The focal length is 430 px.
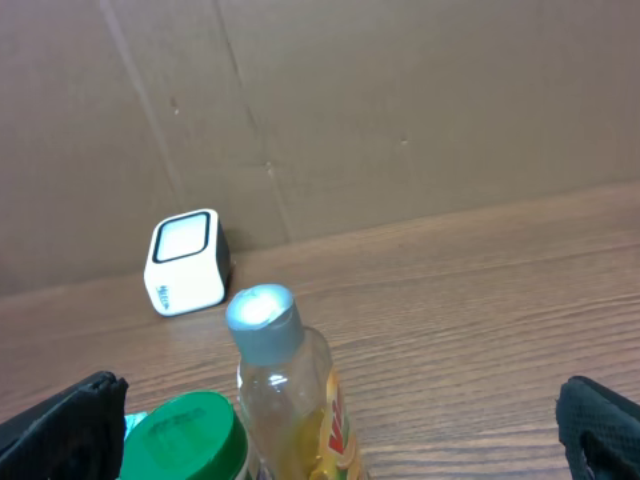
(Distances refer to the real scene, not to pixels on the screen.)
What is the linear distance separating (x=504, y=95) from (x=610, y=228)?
20.7cm

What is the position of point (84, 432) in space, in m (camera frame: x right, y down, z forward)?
(-0.044, 0.036, 0.084)

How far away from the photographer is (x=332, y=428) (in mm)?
206

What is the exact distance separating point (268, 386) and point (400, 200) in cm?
46.0

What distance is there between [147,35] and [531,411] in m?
0.596

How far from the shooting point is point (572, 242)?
0.462m

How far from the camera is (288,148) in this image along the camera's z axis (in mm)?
605

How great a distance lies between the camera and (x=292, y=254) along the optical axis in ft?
2.049

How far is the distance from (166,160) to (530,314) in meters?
0.519

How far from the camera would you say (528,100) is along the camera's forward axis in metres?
0.532

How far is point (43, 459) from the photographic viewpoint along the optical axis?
0.243 ft

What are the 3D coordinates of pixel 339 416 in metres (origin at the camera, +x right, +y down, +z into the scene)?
(0.010, 0.087, 0.212)

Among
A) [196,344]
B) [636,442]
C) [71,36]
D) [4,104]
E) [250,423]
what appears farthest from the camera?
[4,104]

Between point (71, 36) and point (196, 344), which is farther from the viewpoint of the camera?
point (71, 36)

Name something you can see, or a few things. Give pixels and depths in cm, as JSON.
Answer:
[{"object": "white scanner", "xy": [184, 262], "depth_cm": 53.4}, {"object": "green-lidded jar", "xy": [184, 434], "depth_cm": 24.7}, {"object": "yellow bottle", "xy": [287, 388], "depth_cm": 19.4}]

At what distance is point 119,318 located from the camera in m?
0.586

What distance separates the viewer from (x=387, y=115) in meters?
0.565

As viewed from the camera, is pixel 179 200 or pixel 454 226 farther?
pixel 179 200
